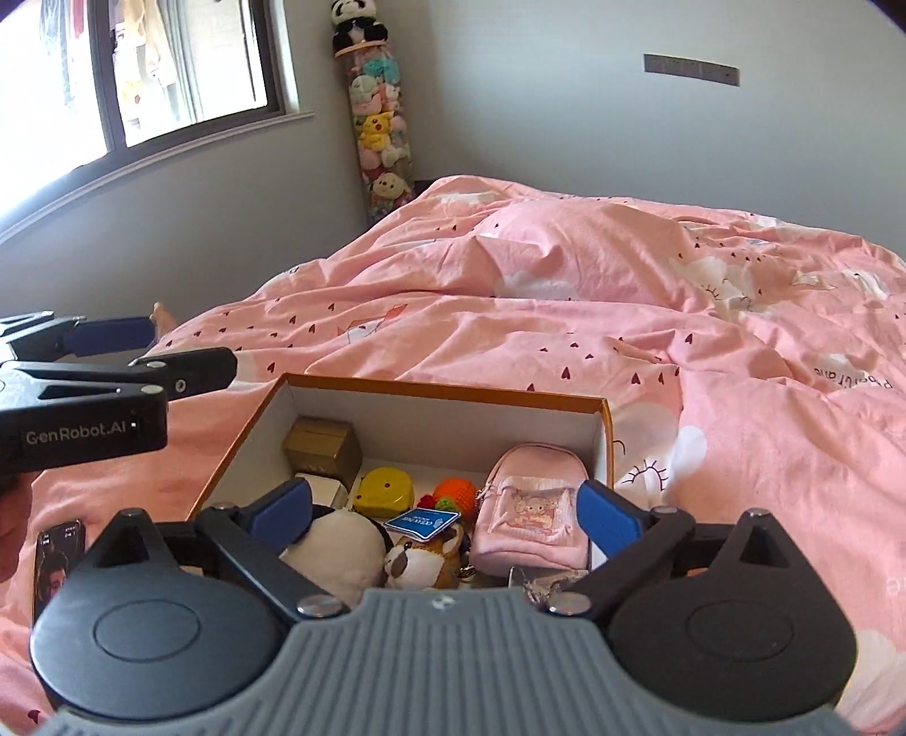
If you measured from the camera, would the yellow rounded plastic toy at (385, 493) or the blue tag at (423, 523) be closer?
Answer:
The blue tag.
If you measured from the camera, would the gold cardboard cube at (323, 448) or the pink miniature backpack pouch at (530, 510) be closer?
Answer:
The pink miniature backpack pouch.
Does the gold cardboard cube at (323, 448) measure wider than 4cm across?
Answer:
Yes.
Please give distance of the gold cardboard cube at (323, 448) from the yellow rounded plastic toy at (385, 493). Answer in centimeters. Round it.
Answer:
7cm.
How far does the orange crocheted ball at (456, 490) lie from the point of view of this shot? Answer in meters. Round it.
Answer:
0.35m.
